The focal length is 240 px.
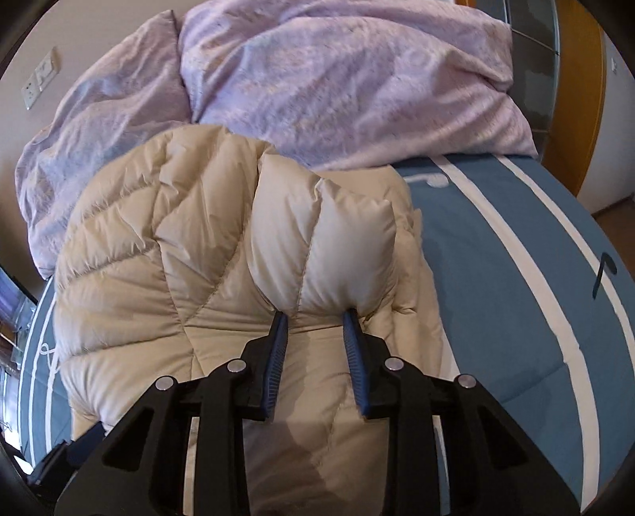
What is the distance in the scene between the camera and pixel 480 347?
5.70 inches

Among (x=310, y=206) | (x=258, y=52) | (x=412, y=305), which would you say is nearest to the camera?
(x=310, y=206)

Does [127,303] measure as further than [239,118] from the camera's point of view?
No

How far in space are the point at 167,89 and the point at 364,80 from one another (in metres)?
0.297

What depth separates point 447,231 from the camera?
0.222m

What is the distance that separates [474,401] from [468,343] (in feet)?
0.395

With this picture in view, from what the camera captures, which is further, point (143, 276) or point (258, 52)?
point (258, 52)

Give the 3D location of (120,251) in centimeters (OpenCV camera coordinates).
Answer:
(-10.4, -0.4, 9.8)

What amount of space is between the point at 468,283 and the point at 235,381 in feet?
0.638

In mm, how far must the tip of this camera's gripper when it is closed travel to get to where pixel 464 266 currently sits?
149

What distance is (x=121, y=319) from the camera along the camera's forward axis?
96 mm

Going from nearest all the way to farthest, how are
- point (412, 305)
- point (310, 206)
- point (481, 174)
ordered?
1. point (310, 206)
2. point (412, 305)
3. point (481, 174)

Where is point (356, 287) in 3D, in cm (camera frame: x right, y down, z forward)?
(1.7, 1.3, 10.2)

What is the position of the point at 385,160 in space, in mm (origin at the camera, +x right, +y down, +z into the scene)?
(91, -129, 301)

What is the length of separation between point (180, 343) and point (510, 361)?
0.220 metres

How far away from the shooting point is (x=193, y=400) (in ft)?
0.198

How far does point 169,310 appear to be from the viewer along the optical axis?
10.5cm

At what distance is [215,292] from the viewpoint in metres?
0.109

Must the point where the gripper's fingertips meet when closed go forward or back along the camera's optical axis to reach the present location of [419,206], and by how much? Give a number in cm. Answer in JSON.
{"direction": "forward", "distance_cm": 12.3}

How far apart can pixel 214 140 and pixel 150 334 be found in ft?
0.369

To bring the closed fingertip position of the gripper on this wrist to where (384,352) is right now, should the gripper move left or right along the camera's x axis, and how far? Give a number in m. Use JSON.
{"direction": "right", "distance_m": 0.023}

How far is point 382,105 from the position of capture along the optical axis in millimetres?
255

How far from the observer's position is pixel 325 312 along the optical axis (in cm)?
11.0

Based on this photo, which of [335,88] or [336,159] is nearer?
[335,88]

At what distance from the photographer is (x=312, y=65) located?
22.5 centimetres

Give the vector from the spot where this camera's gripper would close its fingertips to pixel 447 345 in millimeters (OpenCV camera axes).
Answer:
(95, 28, 25)

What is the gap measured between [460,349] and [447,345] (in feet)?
0.037
